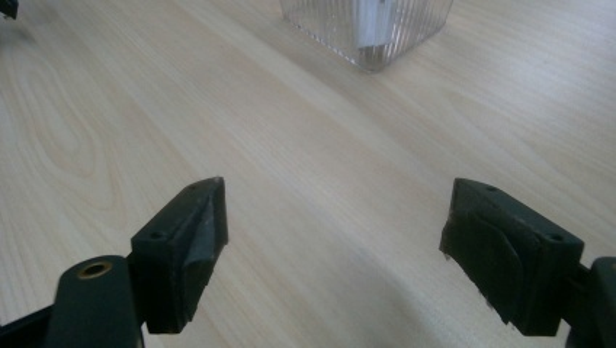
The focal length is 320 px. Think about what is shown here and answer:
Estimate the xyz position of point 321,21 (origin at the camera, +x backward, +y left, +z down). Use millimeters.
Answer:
(-212, -10, -103)

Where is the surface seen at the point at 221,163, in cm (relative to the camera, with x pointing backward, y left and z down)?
(-18.2, 5.0, -0.6)

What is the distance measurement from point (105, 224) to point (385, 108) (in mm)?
172

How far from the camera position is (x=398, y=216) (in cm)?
15.8

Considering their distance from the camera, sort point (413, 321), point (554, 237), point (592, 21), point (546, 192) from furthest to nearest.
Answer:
1. point (592, 21)
2. point (546, 192)
3. point (413, 321)
4. point (554, 237)

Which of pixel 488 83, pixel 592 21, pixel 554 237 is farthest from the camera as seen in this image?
pixel 592 21

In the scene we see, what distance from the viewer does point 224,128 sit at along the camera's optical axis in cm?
19.6

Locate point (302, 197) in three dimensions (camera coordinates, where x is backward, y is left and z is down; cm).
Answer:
(-16.7, 0.2, 1.3)

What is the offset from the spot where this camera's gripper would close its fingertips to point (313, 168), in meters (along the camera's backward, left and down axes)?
(-0.063, 0.006, -0.009)

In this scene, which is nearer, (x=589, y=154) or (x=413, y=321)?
(x=413, y=321)

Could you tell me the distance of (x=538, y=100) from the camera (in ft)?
0.617

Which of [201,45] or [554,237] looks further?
[201,45]

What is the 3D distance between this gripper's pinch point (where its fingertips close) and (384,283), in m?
0.059

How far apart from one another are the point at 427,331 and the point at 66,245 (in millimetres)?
182

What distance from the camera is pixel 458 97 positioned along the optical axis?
19.4 centimetres

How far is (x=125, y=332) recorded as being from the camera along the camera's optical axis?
0.048m

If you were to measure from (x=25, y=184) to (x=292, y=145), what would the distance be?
16.1 centimetres

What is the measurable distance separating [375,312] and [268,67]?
6.65 inches

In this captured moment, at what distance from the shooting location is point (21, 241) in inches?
6.60

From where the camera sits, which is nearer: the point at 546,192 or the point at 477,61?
the point at 546,192

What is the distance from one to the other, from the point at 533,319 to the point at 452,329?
0.234 ft

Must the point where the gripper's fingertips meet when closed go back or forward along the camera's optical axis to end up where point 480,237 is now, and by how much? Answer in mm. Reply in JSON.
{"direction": "back", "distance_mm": 30}

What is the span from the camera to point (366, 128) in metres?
0.187

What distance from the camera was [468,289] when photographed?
13.8 cm

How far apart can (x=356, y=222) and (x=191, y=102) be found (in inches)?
5.30

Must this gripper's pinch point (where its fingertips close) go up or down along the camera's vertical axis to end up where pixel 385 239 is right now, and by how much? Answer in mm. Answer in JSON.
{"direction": "down", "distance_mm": 25}

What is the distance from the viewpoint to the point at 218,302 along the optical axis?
144 millimetres
